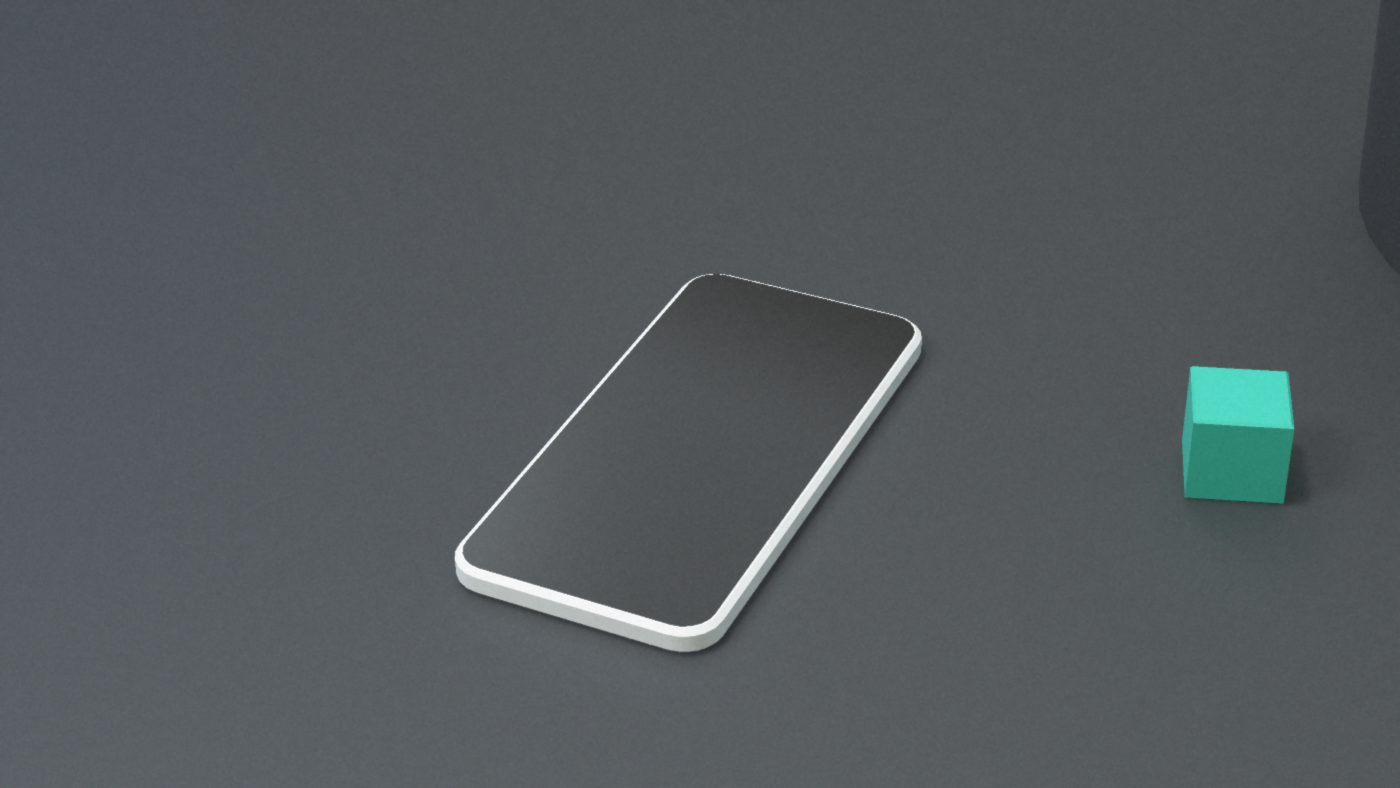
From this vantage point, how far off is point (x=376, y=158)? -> approximately 87.0 cm
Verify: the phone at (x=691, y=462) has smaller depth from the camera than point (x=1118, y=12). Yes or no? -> yes
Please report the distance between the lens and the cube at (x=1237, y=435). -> approximately 69.6 cm
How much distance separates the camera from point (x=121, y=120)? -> approximately 89.4 cm
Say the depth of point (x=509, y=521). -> approximately 69.4 cm
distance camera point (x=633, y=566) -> approximately 67.7 cm
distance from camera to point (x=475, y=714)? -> approximately 64.4 cm
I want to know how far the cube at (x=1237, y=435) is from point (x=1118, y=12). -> approximately 29.4 cm
